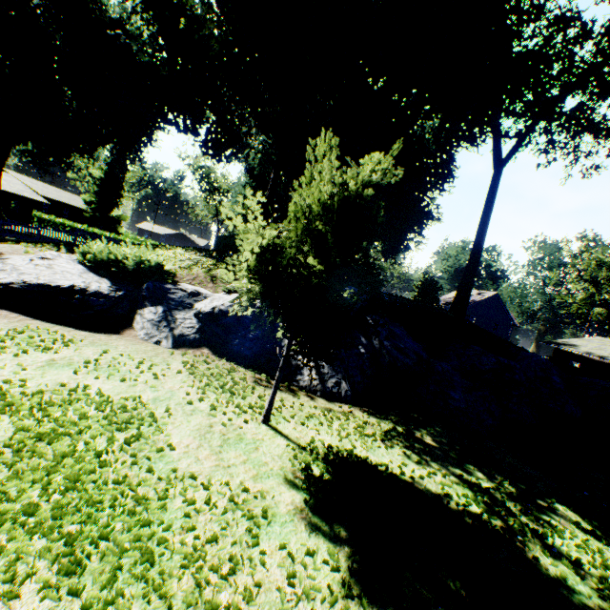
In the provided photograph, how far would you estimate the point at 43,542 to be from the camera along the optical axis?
2.56 metres

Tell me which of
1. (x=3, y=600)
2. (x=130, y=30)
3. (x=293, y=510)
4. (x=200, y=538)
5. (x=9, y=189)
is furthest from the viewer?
(x=9, y=189)

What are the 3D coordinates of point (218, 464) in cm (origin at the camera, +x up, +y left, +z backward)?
(-217, 117, -414)

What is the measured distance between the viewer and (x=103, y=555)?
2.57 m

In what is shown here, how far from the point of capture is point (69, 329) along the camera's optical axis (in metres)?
7.25

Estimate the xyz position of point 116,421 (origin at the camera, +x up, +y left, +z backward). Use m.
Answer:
(-1.66, 2.68, -4.34)

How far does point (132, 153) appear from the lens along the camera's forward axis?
37750 millimetres

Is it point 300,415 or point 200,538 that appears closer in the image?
point 200,538

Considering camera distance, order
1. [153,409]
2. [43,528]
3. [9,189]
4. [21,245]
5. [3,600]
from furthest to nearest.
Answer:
1. [9,189]
2. [21,245]
3. [153,409]
4. [43,528]
5. [3,600]

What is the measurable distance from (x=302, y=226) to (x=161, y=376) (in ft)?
14.0

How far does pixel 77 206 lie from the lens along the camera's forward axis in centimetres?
5634

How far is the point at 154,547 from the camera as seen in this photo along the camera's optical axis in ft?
9.16

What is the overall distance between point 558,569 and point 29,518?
20.4ft

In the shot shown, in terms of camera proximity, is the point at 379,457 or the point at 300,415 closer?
the point at 379,457

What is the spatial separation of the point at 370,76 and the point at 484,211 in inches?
483

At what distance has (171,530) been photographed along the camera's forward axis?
3.00 meters

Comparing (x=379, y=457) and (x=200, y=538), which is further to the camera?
(x=379, y=457)

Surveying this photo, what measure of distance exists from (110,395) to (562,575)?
269 inches

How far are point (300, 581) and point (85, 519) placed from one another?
6.81 feet

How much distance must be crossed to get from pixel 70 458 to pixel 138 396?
1794 millimetres

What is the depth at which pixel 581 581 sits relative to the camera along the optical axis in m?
3.98

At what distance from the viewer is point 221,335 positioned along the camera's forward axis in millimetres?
8680

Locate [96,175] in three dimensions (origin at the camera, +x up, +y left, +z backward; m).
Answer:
(25.00, 40.31, -59.03)
